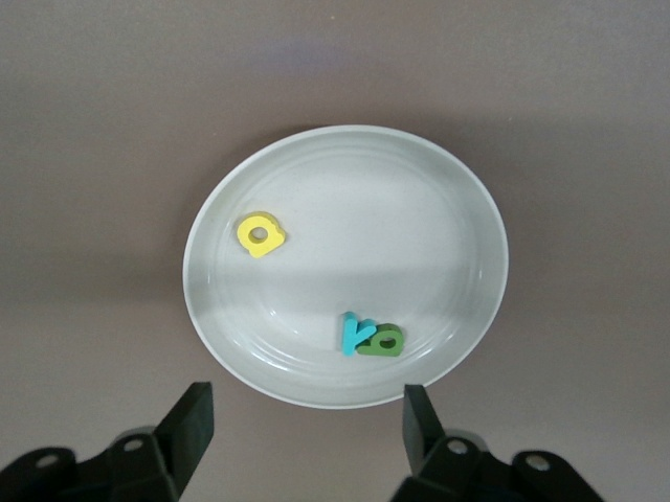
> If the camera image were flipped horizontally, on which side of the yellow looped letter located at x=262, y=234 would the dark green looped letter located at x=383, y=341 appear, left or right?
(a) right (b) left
b
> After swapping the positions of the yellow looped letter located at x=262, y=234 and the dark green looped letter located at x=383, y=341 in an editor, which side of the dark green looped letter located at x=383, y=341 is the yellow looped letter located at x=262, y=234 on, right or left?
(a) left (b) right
b
